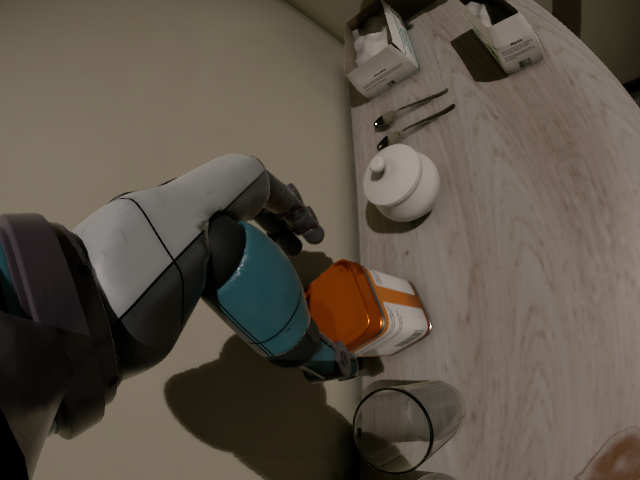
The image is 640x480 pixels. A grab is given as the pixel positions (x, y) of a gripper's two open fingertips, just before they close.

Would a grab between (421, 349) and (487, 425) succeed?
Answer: No

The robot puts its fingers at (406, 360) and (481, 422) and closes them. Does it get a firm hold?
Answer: No

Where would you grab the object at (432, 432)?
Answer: [[408, 378], [442, 454]]

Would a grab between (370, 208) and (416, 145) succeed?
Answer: Yes

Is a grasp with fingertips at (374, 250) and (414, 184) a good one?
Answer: No

